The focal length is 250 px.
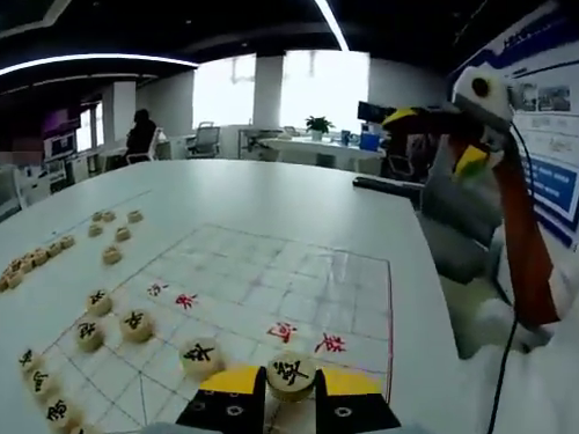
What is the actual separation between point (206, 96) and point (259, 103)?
138.2 cm

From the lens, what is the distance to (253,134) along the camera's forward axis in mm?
4813

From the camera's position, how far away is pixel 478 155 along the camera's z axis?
0.164m

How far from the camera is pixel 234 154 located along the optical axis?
495.1cm

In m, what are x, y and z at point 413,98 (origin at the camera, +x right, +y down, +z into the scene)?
(2.330, -2.342, 3.847)

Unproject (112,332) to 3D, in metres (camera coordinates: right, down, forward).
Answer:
(-0.138, 0.084, 0.138)

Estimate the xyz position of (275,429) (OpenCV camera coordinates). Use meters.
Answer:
(-0.007, 0.108, 0.091)

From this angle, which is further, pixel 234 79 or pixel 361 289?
pixel 234 79

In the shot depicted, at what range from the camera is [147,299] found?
0.181 meters

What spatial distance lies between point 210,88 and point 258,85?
121.6 centimetres

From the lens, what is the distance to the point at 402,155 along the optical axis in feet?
10.832

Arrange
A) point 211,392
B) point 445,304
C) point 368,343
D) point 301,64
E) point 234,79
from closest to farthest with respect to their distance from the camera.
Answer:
point 211,392 → point 368,343 → point 445,304 → point 301,64 → point 234,79

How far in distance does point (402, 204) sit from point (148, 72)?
6672mm

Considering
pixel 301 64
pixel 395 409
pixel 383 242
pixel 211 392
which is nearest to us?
pixel 211 392

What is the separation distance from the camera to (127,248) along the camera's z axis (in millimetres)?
262

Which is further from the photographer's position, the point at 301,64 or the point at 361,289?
the point at 301,64

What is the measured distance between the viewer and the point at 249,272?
23.0 cm

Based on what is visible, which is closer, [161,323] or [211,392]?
[211,392]

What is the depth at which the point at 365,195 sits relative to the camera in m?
0.535

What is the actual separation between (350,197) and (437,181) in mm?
865

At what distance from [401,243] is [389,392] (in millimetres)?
234

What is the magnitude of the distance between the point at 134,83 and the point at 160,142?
330.5 cm

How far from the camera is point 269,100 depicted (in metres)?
4.700
